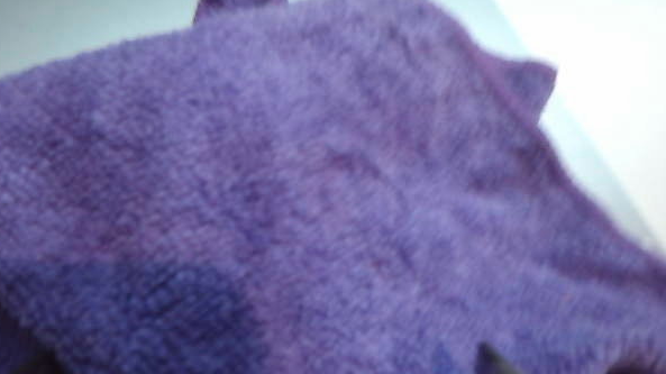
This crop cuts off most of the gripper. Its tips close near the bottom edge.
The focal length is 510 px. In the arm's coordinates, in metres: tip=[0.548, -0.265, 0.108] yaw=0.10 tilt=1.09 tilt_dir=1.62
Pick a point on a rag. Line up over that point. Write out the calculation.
Rag: pixel (283, 192)
Going straight down, the gripper lands at: (266, 364)
Gap right in the picture ≈ 0.002 m
Gap up in the picture ≈ 0.036 m
Picture right, in the arm's axes = (cos(yaw), sin(yaw)) = (cos(0.10), sin(0.10)) = (0.995, 0.100)
Picture up, in the arm's axes = (-sin(yaw), cos(yaw)) = (-0.100, 0.995)
Move = gap right * picture right + gap up * picture up = 0.002 * (0.995, 0.100) + 0.036 * (-0.100, 0.995) = (-0.002, 0.036) m
New position = tip + move = (0.548, -0.265) + (-0.002, 0.036) = (0.546, -0.229) m
Length of the move = sqrt((-0.002)^2 + 0.036^2) = 0.036 m
Lined up before the move (within 0.02 m)? 0.036 >= 0.02, so no
